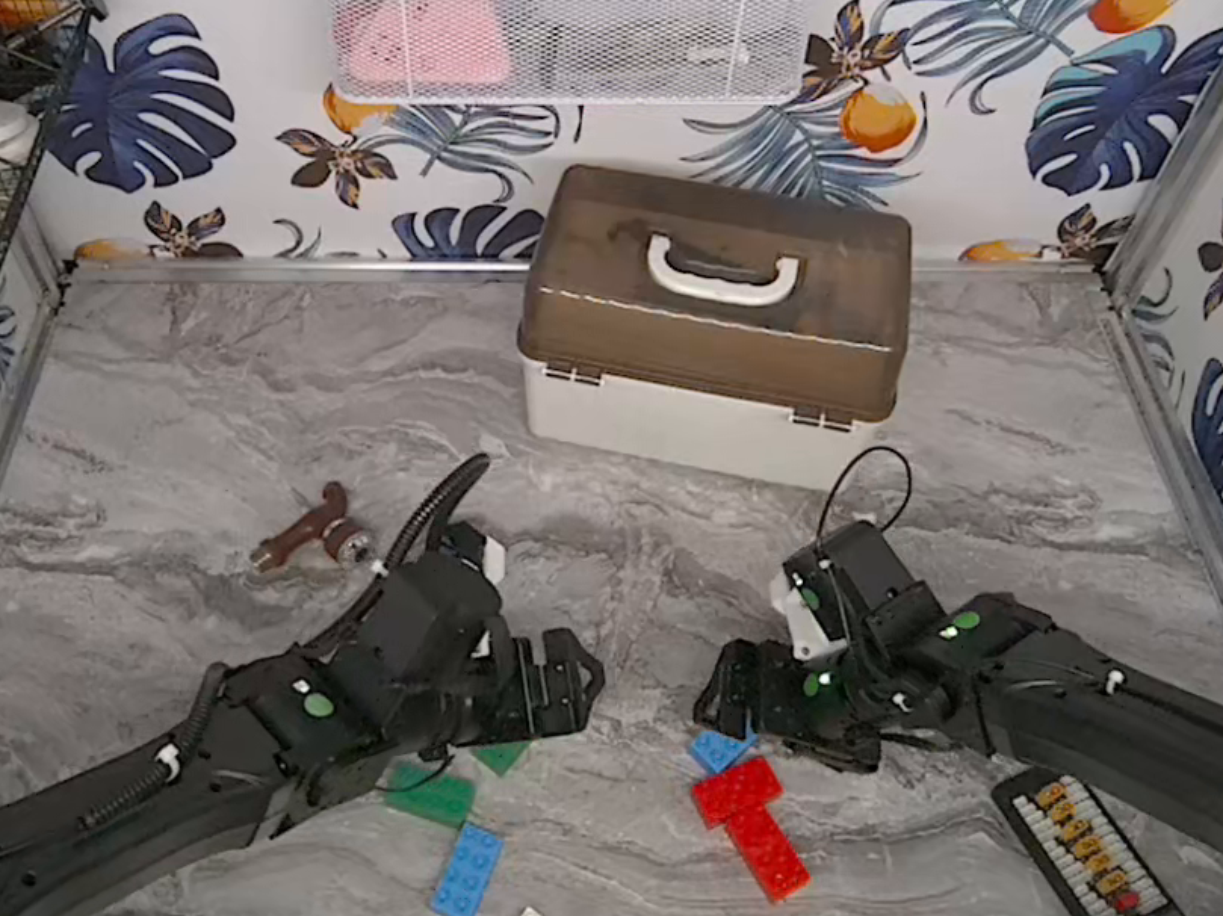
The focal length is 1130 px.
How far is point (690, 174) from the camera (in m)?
1.181
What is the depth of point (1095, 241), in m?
1.256
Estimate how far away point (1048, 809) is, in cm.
85.6
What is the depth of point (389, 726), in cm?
62.8
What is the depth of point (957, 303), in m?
1.214
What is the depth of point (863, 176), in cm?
118.3
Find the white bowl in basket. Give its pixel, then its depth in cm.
(6, 127), 85.1 cm
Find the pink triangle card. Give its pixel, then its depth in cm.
(427, 30), 88.3 cm
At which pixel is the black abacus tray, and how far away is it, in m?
(1061, 818), 0.850 m
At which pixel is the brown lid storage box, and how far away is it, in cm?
(700, 324), 91.5 cm
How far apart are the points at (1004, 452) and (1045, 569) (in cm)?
13.6
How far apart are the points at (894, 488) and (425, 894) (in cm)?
55.7
